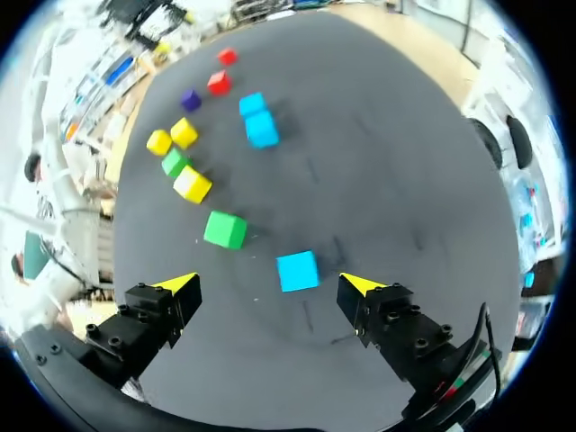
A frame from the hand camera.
Q: Looking at this photo directly, which side of the picture is the yellow cube at (193, 186) on, left or right?
A: Left
Q: If the blue cube at (297, 269) and the yellow cube at (193, 186) traded places in a tray, with the yellow cube at (193, 186) moving to where the blue cube at (297, 269) is, which way in the image would the yellow cube at (193, 186) move, left or right?
A: Right
Q: In top-left-origin pixel coordinates, would checking whether the y of the red cube at (219, 85) exceeds the y of the green cube at (227, 229) return true?
A: No
Q: Is the claim 'the blue cube at (297, 269) is nearer the camera than the red cube at (219, 85)' false?
A: No
